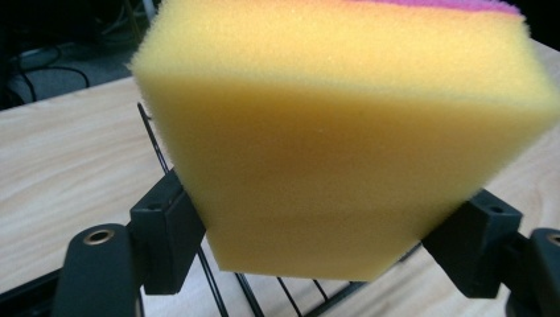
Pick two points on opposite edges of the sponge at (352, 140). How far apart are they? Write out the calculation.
Actual span: about 5.8 cm
Opposite edges: (164, 140), (534, 140)
Span in the image = 534 - 164 = 370 px
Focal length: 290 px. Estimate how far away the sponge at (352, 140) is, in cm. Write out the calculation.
Distance from the camera = focal length * actual span / span in the image = 290 * 5.8 / 370 = 4.5 cm
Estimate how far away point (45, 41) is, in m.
1.471
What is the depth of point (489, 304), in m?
0.195
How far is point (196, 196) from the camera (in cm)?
6.5
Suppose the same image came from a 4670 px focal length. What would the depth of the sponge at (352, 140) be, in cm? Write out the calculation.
Distance from the camera = focal length * actual span / span in the image = 4670 * 5.8 / 370 = 73.2 cm
